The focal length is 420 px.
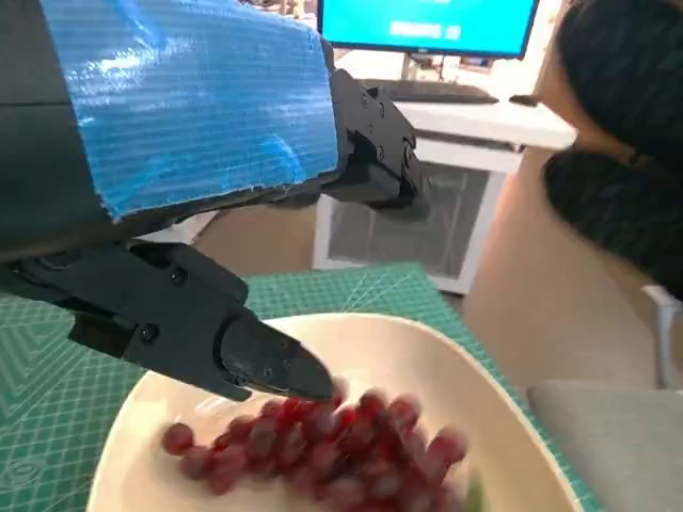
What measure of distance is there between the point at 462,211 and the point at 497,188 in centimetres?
14.5

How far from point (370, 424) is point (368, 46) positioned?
3.882ft

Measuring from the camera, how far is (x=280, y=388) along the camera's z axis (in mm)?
123

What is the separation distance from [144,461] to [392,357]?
0.560 feet

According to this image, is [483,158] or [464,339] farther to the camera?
[483,158]

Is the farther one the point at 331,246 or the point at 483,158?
the point at 331,246

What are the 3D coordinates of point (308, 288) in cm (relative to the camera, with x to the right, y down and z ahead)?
(-3.2, 3.0, 42.9)

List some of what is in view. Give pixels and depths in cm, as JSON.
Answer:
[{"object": "cream plate", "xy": [503, 406], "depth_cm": 26.0}, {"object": "grapes", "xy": [321, 448], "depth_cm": 22.0}]

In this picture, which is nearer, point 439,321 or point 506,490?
point 506,490

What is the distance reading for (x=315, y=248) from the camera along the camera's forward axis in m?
1.68

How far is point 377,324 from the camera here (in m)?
0.31

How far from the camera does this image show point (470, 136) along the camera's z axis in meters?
1.13

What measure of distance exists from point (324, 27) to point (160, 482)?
1.19 meters

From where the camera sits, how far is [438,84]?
4.260 ft

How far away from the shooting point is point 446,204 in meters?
1.52

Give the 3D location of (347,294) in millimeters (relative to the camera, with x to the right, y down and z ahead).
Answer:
(7, 37, 422)

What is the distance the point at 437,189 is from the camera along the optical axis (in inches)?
58.69

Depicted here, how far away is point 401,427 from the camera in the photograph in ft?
0.74
